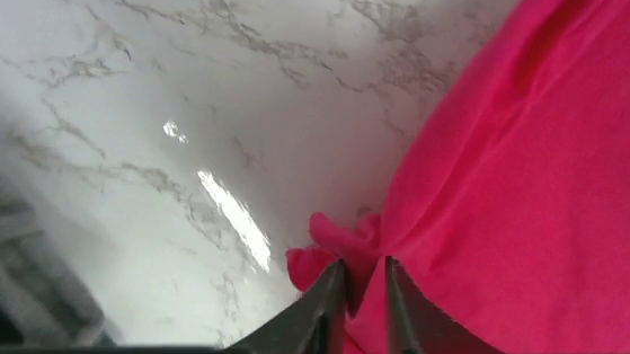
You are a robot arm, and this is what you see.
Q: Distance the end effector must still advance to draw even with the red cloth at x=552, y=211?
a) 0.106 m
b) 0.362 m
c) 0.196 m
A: a
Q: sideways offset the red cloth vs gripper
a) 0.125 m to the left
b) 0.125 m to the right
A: b
